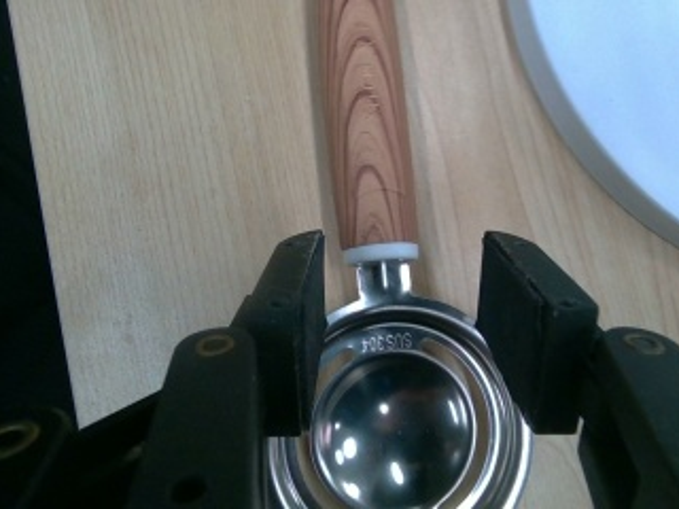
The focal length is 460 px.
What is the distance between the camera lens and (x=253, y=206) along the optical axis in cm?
13.8

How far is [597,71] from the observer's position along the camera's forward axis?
0.417ft

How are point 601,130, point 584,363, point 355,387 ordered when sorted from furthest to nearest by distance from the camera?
point 601,130 > point 355,387 > point 584,363

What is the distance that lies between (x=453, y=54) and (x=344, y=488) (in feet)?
0.421

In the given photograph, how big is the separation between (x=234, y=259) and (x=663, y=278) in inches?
5.09

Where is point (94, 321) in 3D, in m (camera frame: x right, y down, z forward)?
(-0.069, 0.019, 0.137)

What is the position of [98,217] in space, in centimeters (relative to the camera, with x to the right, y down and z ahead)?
(-6.9, -1.1, 13.9)

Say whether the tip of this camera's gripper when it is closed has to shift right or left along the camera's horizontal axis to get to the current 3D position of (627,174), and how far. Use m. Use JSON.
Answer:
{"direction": "right", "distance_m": 0.064}

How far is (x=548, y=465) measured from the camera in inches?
5.11

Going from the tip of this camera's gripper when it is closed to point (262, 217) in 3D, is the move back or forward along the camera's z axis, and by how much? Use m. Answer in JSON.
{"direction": "forward", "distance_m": 0.026}

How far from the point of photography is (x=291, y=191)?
0.452 feet

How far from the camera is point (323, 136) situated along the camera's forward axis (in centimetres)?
13.9

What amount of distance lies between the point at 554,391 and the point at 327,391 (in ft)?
0.163

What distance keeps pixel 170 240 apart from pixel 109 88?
4.9 centimetres

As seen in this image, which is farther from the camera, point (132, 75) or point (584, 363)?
point (132, 75)

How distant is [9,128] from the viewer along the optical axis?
0.763ft

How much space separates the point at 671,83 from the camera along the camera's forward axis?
127 millimetres

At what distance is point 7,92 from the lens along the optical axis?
233mm

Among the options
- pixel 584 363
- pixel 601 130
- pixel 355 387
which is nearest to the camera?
pixel 584 363

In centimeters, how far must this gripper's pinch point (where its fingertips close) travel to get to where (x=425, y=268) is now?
2.5

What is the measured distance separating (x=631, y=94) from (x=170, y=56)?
5.37 inches

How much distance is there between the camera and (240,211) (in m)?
0.138

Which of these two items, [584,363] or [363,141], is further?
[363,141]

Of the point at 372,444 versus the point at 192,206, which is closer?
the point at 372,444

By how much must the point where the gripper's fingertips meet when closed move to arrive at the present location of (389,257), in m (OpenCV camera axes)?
(-0.004, -0.006, 0.011)

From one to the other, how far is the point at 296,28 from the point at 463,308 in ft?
0.323

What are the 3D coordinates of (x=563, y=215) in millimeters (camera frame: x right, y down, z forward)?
(68, -12, 135)
